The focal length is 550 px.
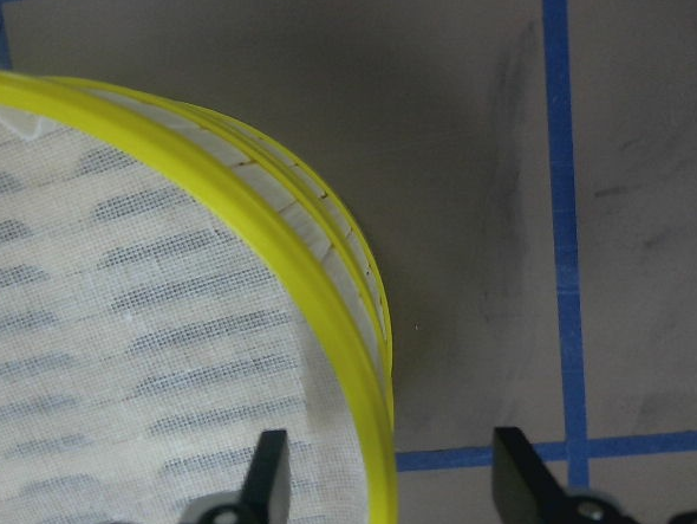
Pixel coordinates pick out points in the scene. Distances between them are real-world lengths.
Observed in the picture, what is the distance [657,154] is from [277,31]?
0.169 metres

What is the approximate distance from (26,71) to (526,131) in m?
0.221

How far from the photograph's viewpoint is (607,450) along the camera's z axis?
25.7cm

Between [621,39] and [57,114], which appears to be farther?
[621,39]

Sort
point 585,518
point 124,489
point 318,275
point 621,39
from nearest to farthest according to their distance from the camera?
point 585,518, point 318,275, point 124,489, point 621,39

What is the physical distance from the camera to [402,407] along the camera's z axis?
26.0 centimetres

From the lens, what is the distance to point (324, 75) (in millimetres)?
232

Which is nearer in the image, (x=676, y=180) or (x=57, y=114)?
(x=57, y=114)

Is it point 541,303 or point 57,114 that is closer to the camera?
point 57,114

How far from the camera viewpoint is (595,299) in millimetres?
243

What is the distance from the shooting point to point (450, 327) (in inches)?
9.86

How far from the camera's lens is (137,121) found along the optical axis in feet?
0.400

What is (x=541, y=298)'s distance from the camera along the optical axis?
0.803ft

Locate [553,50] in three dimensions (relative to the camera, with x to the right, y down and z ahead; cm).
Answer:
(8.5, -8.8, 22.4)

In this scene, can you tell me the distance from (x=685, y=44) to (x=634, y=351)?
133mm

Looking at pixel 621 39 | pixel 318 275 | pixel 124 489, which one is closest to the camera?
pixel 318 275

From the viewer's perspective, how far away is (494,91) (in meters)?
0.229

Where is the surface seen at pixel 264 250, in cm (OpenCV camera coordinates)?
(-1.9, -0.3, 12.1)

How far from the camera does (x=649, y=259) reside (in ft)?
0.780

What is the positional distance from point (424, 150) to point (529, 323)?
0.091 meters

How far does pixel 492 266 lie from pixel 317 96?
0.107 meters

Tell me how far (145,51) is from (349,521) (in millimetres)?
204

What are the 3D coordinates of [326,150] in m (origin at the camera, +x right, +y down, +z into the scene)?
(-0.010, -0.049, 0.239)
